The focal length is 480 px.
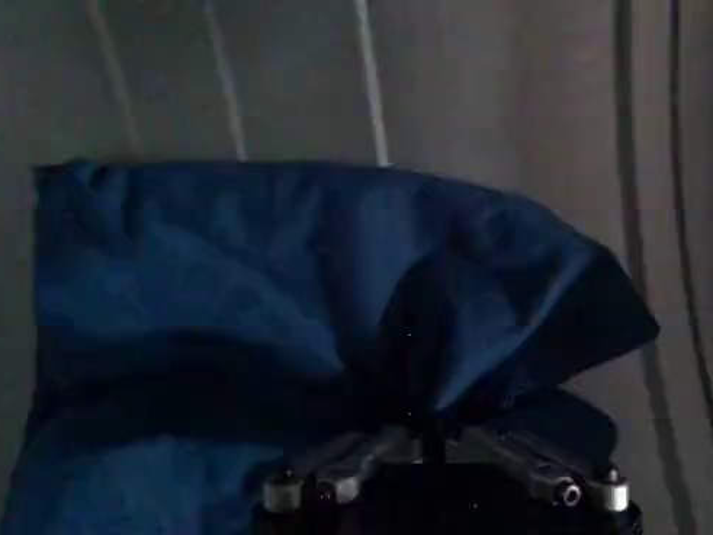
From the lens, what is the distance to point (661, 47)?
149 mm

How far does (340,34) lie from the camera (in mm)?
164

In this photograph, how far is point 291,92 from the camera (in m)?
0.171

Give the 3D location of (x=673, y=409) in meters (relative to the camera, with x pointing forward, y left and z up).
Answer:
(0.178, -0.125, -0.056)

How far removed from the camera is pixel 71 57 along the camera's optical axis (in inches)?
6.91

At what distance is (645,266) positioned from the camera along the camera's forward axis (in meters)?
0.170

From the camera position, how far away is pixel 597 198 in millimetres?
166

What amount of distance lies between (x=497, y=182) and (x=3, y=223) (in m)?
0.179

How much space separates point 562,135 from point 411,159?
0.176ft

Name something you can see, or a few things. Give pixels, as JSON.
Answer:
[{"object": "clothes", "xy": [298, 304]}]

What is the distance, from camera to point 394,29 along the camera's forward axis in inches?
6.34

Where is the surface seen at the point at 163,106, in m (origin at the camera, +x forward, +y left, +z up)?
(0.179, 0.069, 0.058)

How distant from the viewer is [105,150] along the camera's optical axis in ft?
0.596

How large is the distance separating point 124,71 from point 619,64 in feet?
0.563
